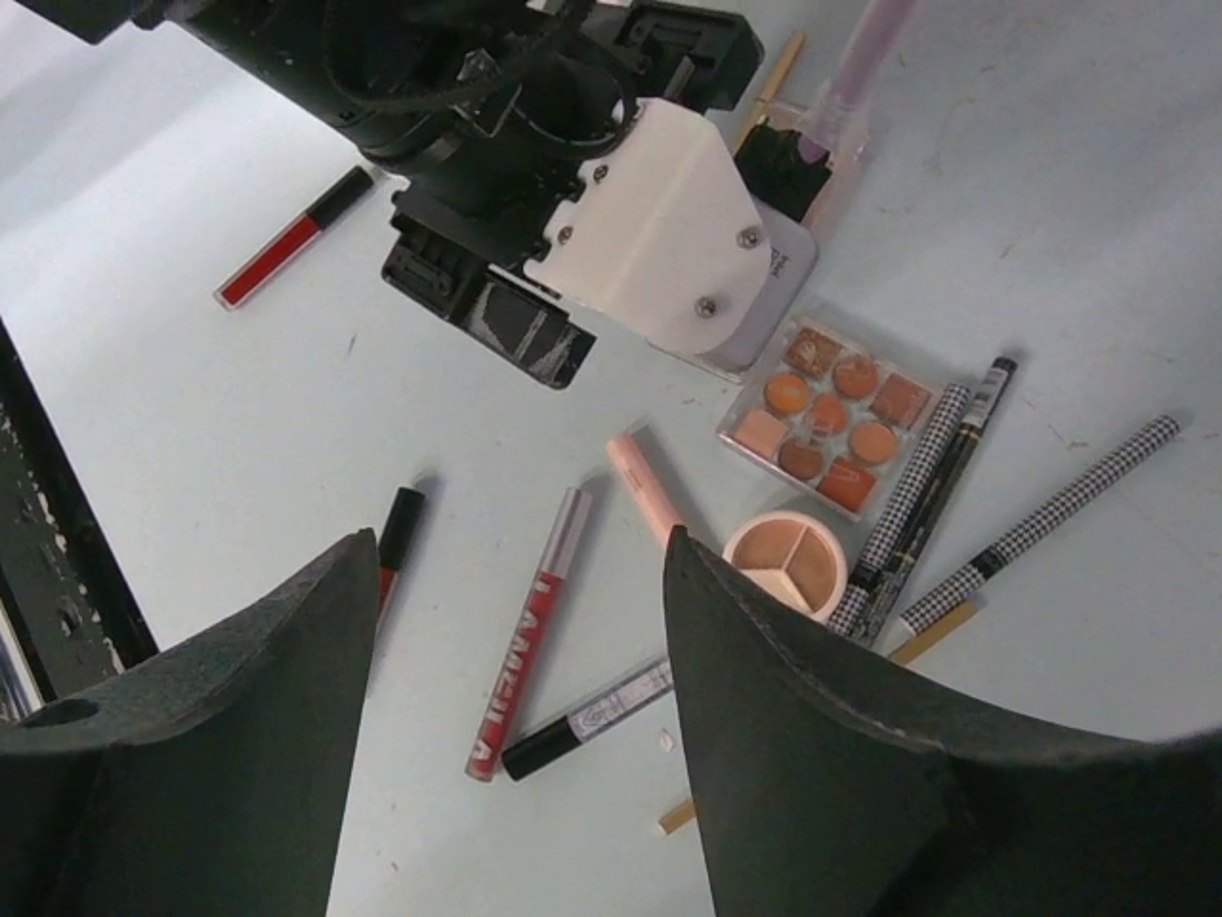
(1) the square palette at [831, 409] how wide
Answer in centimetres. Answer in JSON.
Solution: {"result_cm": 7.2}
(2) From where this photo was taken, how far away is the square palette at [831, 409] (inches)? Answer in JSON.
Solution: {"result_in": 13.8}
